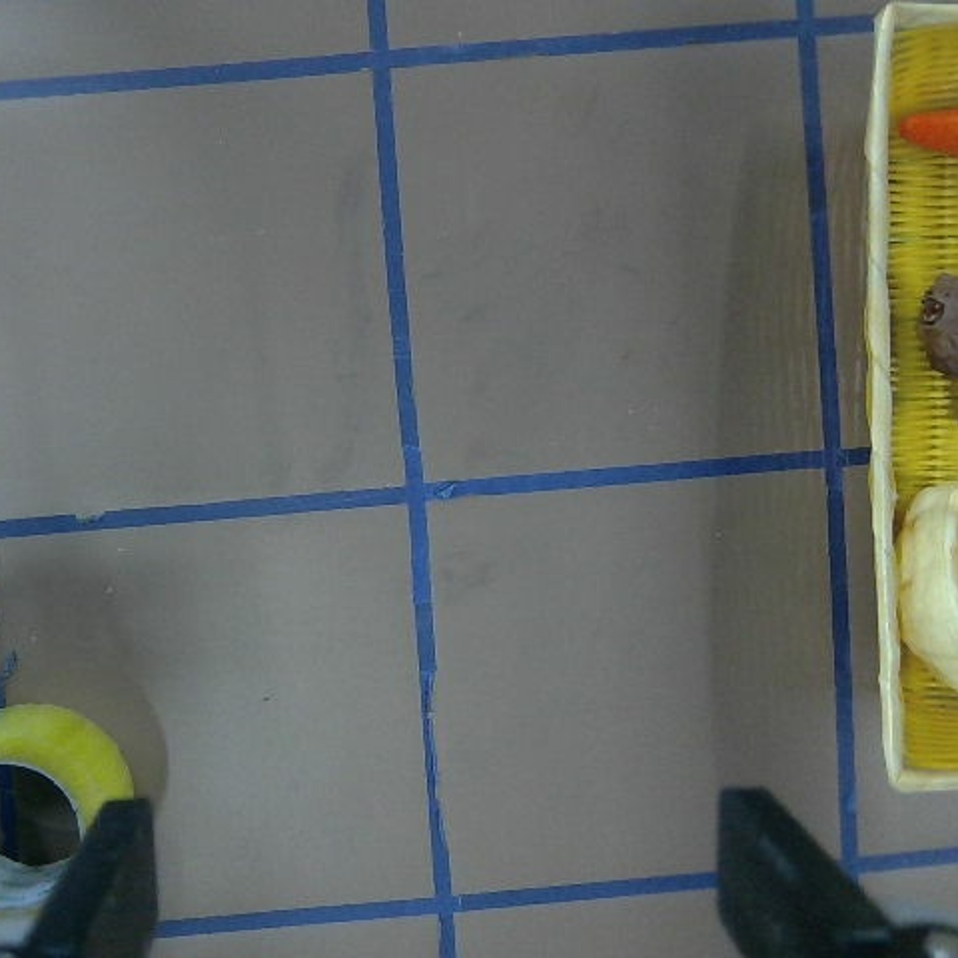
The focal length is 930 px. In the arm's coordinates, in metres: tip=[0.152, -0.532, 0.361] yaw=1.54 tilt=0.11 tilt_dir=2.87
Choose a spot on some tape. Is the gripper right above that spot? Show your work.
Tape: at (48, 739)
Where the gripper would land: (372, 588)
Offset right in the image ≈ -0.171 m
Offset up in the image ≈ -0.070 m
Image right, in the arm's axes = (cos(yaw), sin(yaw)) = (cos(1.54), sin(1.54)) = (0.031, 1.000)
Image up, in the arm's axes = (-sin(yaw), cos(yaw)) = (-1.000, 0.031)
Move = offset right × image right + offset up × image up = -0.171 × (0.031, 1.000) + (-0.070) × (-1.000, 0.031) = (0.065, -0.173) m
Target = tip + move = (0.152, -0.532) + (0.065, -0.173) = (0.217, -0.705) m
Distance to move = √(0.065² + (-0.173)²) = 0.185 m
Lined up (within 0.02 m)? 0.185 ≥ 0.02, so no
